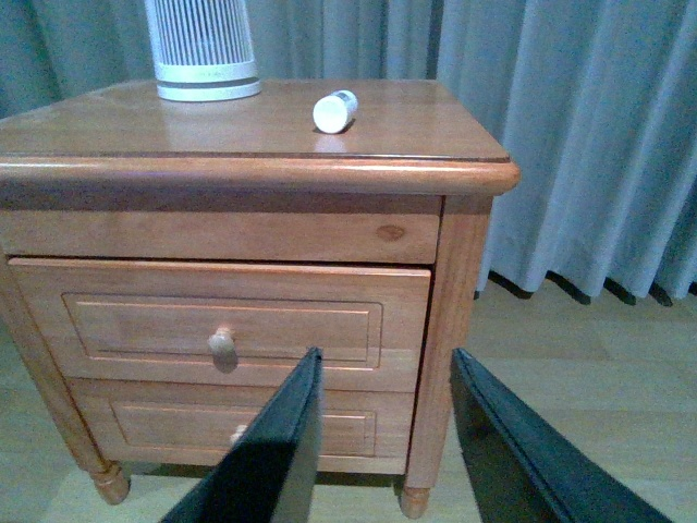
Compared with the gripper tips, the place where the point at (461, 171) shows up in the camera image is higher.
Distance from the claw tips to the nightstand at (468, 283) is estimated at 28.7 centimetres.
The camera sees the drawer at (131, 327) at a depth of 41.3 centimetres.
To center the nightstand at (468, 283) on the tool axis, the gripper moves 9.4 centimetres right and 12.9 centimetres down.
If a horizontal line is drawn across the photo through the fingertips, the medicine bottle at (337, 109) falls above it.
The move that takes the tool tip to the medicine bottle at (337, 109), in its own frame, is 1.9 centimetres left, 0.3 centimetres up and 29.9 centimetres forward.
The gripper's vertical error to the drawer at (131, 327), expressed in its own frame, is 18.7 centimetres down.
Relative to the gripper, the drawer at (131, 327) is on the left.
